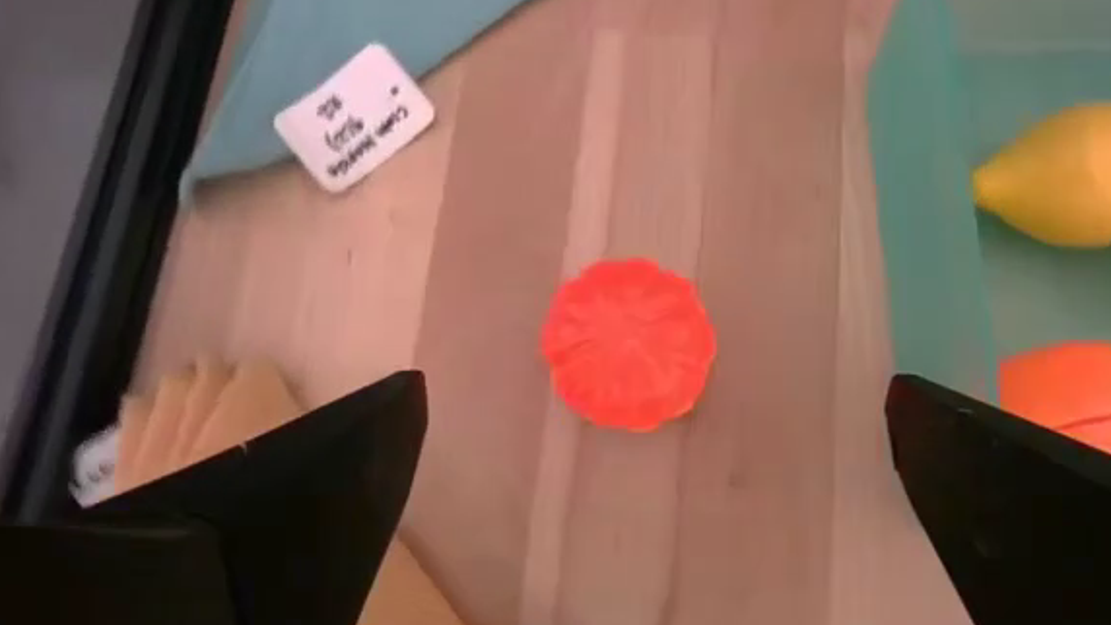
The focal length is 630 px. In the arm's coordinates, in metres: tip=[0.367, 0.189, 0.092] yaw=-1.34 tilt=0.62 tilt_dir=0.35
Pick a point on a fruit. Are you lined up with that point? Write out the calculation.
Fruit: pixel (1090, 179)
Where the gripper would land if it went straight down: (659, 426)
Offset right in the picture ≈ 0.124 m
Offset up in the picture ≈ 0.067 m
Picture right, in the arm's axes = (cos(yaw), sin(yaw)) = (cos(-1.34), sin(-1.34)) = (0.229, -0.973)
Picture up, in the arm's axes = (-sin(yaw), cos(yaw)) = (0.973, 0.229)
Move = offset right · picture right + offset up · picture up = 0.124 · (0.229, -0.973) + 0.067 · (0.973, 0.229) = (0.094, -0.105) m
New position = tip + move = (0.367, 0.189) + (0.094, -0.105) = (0.461, 0.084) m
Distance to move = √(0.094² + (-0.105)²) = 0.141 m
Lined up (within 0.02 m)? 0.141 ≥ 0.02, so no
